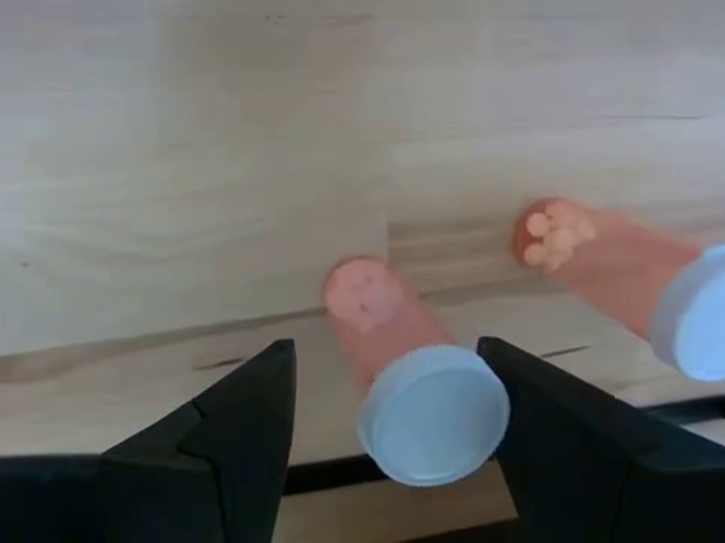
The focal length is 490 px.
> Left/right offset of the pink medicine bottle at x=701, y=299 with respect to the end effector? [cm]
right by 5.4
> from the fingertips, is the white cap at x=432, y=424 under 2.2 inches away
yes
